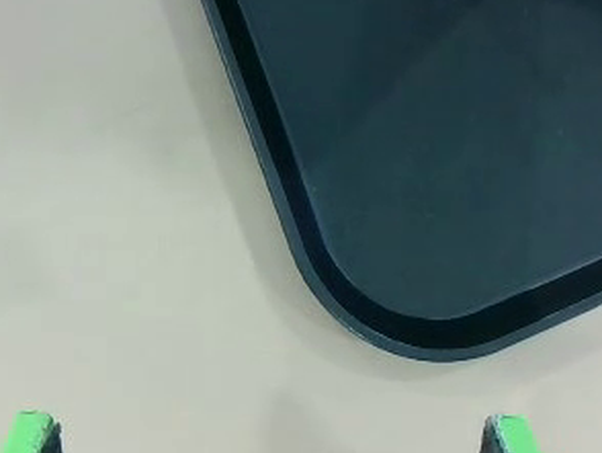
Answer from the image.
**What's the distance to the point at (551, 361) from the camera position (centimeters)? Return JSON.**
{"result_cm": 28.4}

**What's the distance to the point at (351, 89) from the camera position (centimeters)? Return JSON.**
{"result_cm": 27.5}

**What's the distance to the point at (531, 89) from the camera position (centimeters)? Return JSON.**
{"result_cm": 28.5}

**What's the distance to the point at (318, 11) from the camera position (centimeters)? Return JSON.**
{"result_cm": 27.6}

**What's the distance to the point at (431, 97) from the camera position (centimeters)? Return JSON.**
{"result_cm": 27.9}

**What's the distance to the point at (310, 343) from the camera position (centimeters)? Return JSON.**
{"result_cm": 27.2}

